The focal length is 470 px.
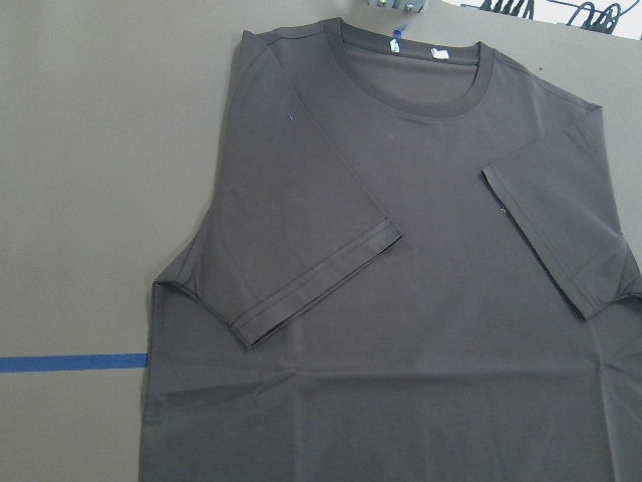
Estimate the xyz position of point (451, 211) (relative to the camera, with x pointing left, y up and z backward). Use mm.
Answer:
(-126, 31, -449)

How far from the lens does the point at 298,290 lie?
38.0 centimetres

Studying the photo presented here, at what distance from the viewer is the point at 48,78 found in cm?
39.2

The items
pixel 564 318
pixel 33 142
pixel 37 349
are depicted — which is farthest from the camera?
pixel 564 318

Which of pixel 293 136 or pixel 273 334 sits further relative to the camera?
pixel 293 136

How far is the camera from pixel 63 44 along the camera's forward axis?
1.336 ft

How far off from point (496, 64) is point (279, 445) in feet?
1.53

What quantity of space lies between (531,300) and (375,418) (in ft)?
0.62

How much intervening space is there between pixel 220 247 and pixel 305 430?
0.509 ft

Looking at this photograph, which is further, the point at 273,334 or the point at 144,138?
the point at 144,138

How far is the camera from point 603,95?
0.57 m

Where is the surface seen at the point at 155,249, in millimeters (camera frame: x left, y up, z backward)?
(130, -4, -366)

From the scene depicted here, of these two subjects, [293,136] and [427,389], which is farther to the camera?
[293,136]

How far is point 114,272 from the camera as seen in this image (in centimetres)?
35.1

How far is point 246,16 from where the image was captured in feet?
1.55

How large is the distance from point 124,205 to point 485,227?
1.067 feet

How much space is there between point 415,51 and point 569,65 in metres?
0.21

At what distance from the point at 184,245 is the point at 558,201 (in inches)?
14.86

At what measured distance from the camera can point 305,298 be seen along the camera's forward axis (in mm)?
379

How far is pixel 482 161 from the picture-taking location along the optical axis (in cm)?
48.2

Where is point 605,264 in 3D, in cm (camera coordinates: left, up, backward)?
(-28.7, -2.1, -47.1)

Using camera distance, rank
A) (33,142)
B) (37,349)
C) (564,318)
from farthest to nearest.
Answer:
(564,318) > (33,142) > (37,349)

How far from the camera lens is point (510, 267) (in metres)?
0.44
